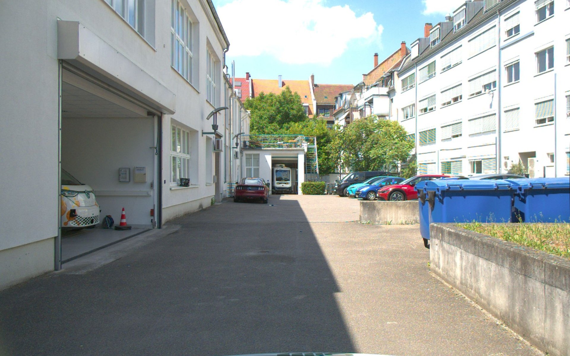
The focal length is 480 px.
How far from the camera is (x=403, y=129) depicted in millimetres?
49156

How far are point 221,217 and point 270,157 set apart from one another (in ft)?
89.6

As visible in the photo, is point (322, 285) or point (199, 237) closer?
point (322, 285)

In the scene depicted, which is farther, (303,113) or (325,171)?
(303,113)

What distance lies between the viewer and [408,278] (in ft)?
22.3

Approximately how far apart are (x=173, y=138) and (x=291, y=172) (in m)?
31.3

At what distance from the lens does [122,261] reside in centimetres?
849

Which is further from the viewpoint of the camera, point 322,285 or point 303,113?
point 303,113

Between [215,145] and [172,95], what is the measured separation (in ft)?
26.6

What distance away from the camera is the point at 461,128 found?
40457 mm

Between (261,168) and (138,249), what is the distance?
33.4 meters

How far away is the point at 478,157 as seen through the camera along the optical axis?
3724 centimetres

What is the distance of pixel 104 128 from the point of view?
45.1 feet

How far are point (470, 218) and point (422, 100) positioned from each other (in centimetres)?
4309

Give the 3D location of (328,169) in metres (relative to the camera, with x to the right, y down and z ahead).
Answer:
(4.37, -0.58, 54.28)

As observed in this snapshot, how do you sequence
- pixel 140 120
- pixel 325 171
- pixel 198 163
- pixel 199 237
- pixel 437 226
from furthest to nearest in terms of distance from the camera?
pixel 325 171 > pixel 198 163 > pixel 140 120 > pixel 199 237 > pixel 437 226

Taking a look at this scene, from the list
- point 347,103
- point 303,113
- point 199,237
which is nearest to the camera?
point 199,237

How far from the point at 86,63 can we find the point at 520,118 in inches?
1195

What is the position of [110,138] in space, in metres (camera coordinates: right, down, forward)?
(-5.15, -0.99, 13.78)

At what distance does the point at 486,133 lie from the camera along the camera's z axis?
3637cm

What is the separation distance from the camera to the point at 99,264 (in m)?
8.04

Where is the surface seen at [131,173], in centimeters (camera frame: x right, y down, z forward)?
(-453, -5, 1379)

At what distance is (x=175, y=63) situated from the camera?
648 inches
